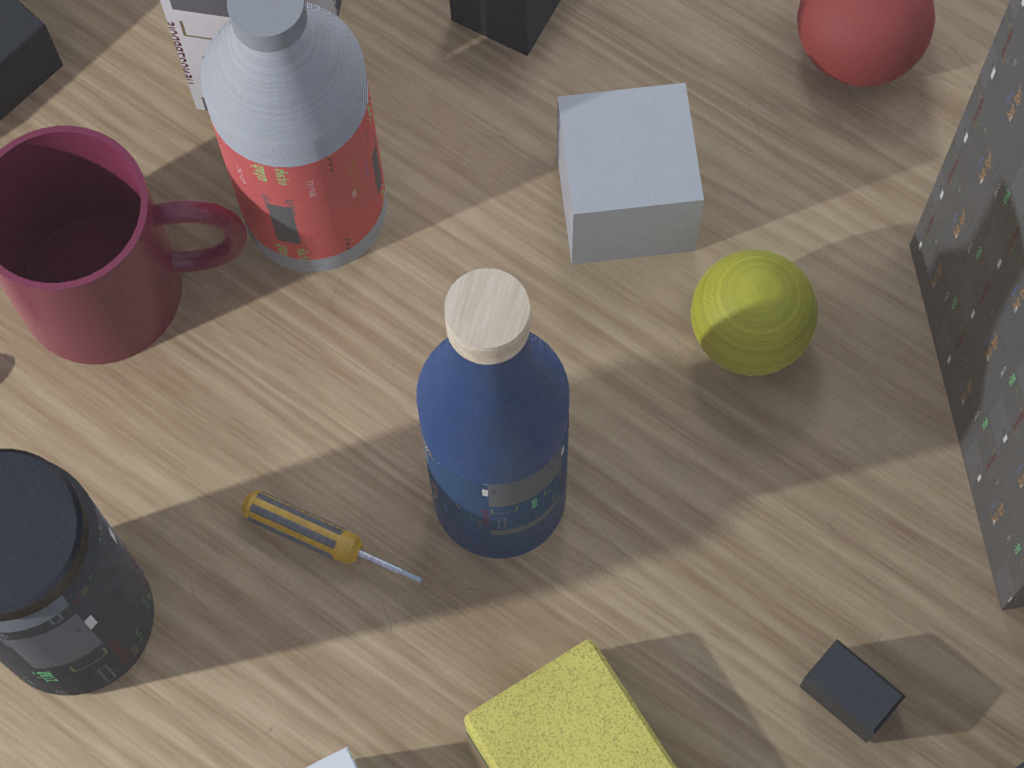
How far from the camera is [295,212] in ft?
3.10

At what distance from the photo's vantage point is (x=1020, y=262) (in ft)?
2.73

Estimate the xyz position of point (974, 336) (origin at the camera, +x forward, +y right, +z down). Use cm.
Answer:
(91.9, 19.7, -2.0)

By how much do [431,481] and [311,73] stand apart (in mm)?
179

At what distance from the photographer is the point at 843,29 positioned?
3.246 feet

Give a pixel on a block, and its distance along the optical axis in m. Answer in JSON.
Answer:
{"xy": [852, 691], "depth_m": 0.916}

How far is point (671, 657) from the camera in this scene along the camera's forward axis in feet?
3.10

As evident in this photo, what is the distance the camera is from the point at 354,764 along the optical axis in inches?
35.45

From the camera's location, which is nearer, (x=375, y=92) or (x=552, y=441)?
(x=552, y=441)

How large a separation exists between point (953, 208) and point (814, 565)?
16.9 centimetres

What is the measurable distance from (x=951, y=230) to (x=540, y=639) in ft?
0.83

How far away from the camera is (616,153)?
963 mm

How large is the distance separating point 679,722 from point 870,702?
0.08 meters

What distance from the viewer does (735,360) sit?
95.4 centimetres

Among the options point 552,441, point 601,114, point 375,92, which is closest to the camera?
point 552,441

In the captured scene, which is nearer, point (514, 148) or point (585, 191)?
point (585, 191)

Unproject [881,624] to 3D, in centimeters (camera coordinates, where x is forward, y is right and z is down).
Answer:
(95.0, 16.3, 10.6)

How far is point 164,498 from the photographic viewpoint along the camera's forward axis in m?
0.97

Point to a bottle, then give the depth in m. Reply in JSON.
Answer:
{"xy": [296, 131], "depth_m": 0.877}
